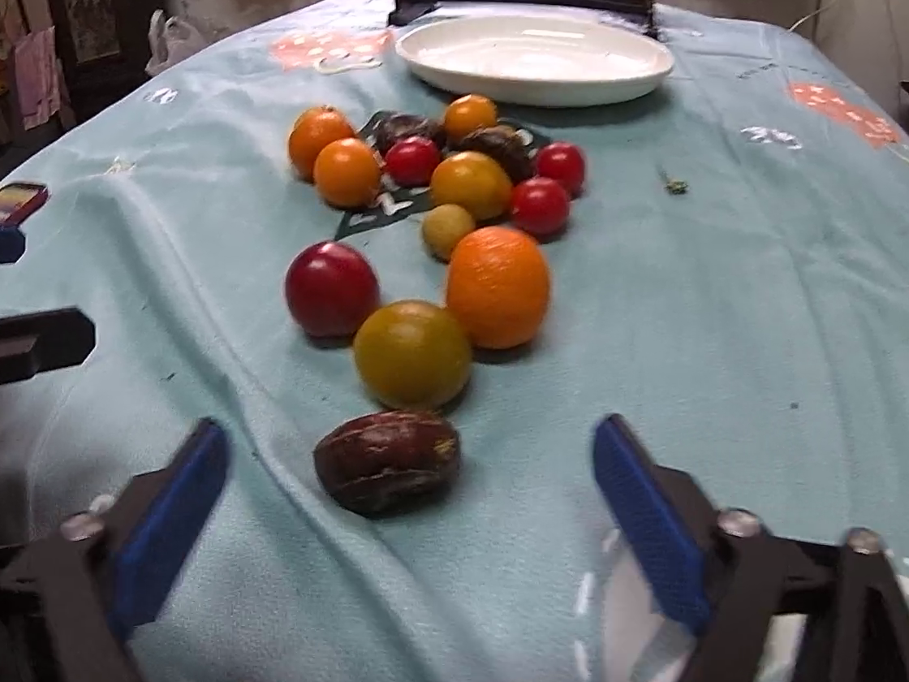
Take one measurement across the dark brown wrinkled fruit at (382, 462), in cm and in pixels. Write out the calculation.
Actual size ≈ 3.9 cm
Edge pixels: (320, 483), (458, 437)
Apparent size = √((458 - 320)² + (483 - 437)²) = 145 px
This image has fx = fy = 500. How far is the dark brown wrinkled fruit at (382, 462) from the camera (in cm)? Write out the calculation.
Distance from the camera = focal length × actual size / apparent size = 500 × 3.9 / 145 = 13.4 cm
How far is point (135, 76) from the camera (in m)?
1.399
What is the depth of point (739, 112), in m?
0.324
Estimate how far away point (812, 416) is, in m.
0.138
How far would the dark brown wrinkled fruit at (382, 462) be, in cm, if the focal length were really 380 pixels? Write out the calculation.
Distance from the camera = focal length × actual size / apparent size = 380 × 3.9 / 145 = 10.2 cm
